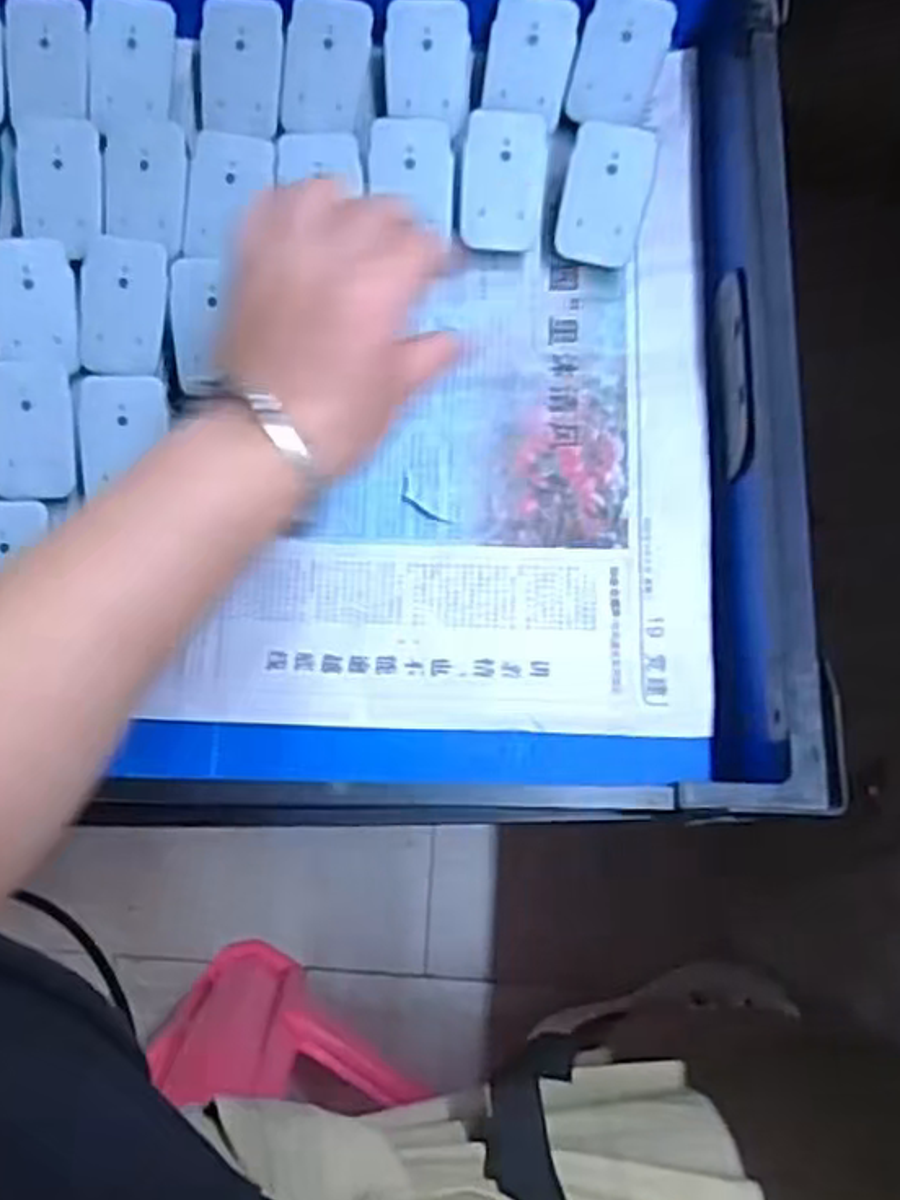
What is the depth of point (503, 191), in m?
0.56
